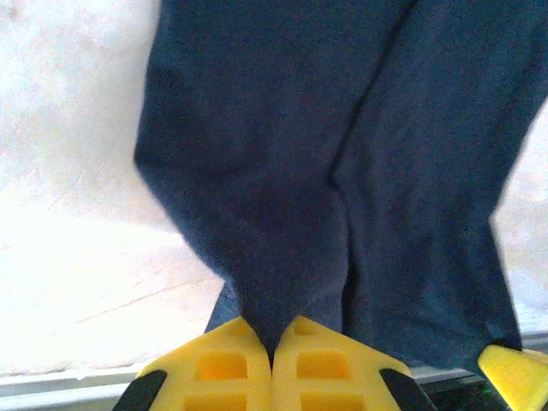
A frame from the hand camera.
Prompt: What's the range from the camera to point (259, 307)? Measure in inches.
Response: 3.4 in

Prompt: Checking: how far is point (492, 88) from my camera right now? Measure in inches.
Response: 8.2 in

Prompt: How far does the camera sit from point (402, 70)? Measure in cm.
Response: 17.0 cm

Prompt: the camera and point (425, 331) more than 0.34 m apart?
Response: no

